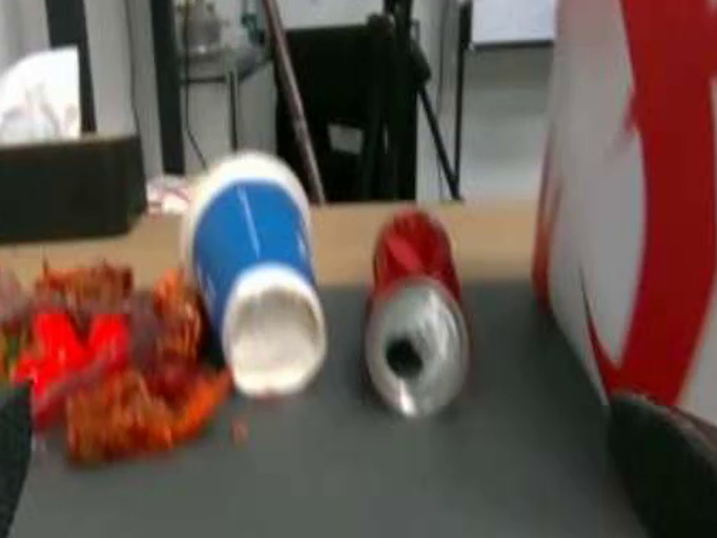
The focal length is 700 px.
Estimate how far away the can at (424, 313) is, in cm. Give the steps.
True span: about 4.9 cm
Edge pixels: (368, 313), (463, 313)
Apparent span = 463 - 368 = 95 px
Distance from the camera = focal length * true span / apparent span = 700 * 4.9 / 95 = 36.1 cm
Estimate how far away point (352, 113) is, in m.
2.58
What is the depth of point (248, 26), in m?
2.36
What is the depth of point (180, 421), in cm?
36.1
